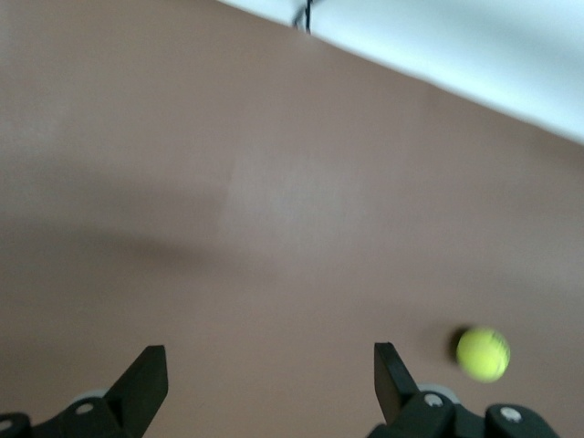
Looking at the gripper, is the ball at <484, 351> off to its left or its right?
Right
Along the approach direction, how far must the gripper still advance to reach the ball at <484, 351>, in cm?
29.7 cm
